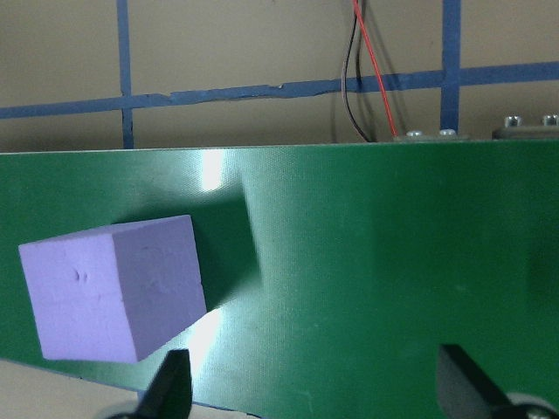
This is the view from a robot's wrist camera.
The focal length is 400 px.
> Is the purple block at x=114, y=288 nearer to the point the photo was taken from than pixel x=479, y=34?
Yes
